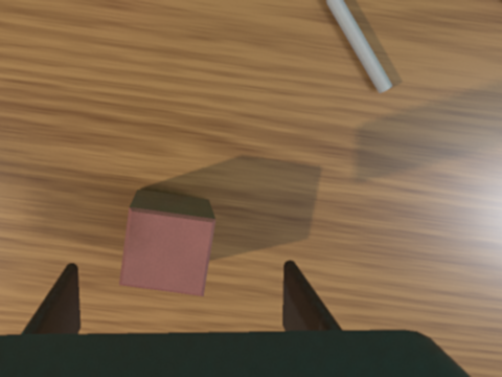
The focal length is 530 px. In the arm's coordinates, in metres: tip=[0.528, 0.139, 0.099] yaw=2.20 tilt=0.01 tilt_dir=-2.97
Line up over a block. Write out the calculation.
Block: pixel (167, 243)
Going straight down, the gripper lands at: (180, 250)
Offset right in the image ≈ -0.005 m
Offset up in the image ≈ 0.004 m
Image right, in the arm's axes = (cos(yaw), sin(yaw)) = (cos(2.20), sin(2.20)) = (-0.589, 0.808)
Image up, in the arm's axes = (-sin(yaw), cos(yaw)) = (-0.808, -0.589)
Move = offset right * image right + offset up * image up = -0.005 * (-0.589, 0.808) + 0.004 * (-0.808, -0.589) = (0.000, -0.006) m
Goal = tip + move = (0.528, 0.139) + (0.000, -0.006) = (0.528, 0.133) m
Length of the move = sqrt(0.000^2 + (-0.006)^2) = 0.006 m
Lined up before the move (within 0.02 m)? 0.006 < 0.02, so yes
